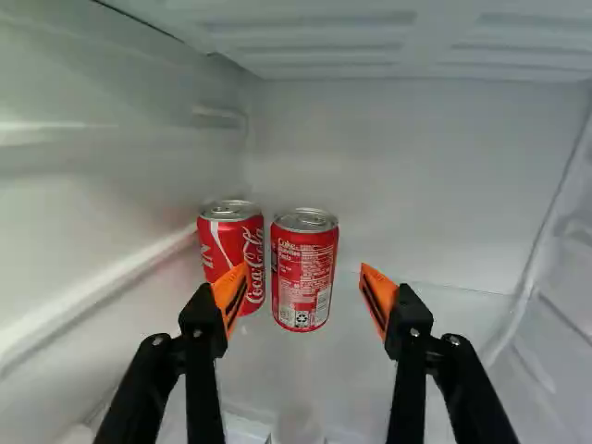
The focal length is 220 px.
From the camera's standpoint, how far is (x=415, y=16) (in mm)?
106

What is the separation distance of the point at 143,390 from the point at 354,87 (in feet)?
0.96

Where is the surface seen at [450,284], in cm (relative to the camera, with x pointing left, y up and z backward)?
(-19.1, -6.9, -29.0)

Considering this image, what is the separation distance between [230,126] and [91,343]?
22.3 cm

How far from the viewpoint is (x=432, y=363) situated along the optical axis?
10.9 cm

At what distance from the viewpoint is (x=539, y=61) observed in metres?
0.15

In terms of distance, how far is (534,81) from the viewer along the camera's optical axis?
0.656 ft

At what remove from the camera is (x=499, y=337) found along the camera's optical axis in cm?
29.8

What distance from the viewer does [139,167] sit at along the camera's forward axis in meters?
0.15

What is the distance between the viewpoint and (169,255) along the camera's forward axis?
0.18 meters

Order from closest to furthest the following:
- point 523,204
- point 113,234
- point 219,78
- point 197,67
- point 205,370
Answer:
point 205,370 → point 113,234 → point 197,67 → point 219,78 → point 523,204

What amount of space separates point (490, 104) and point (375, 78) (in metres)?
0.12

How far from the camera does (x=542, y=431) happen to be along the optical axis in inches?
8.74

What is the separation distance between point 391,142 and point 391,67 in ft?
0.25

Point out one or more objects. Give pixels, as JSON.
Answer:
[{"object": "glass shelf", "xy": [439, 317]}]

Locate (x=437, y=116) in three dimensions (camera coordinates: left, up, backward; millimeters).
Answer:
(-140, 123, -230)

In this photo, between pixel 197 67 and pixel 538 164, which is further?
pixel 538 164

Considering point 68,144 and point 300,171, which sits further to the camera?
point 300,171
